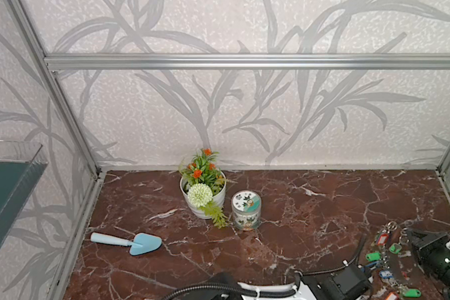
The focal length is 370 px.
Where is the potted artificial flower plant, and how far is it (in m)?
(203, 181), 1.006 m
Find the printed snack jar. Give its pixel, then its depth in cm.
(246, 204), 103.4 cm
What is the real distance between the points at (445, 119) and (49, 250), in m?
1.24
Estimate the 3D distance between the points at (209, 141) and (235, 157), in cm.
10.4
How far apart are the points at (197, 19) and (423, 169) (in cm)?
87.1
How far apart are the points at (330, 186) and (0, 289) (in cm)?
93.6
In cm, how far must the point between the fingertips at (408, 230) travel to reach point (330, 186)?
37.6
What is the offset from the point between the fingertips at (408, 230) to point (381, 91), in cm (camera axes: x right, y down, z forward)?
1.2, -38.9, 21.3
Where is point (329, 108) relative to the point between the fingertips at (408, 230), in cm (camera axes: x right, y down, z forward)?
-13.3, -35.1, 25.6
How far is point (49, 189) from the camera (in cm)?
103.8
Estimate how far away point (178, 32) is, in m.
0.93
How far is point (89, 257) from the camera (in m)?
1.03
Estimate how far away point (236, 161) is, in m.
1.27
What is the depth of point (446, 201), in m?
1.17
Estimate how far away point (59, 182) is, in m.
1.09
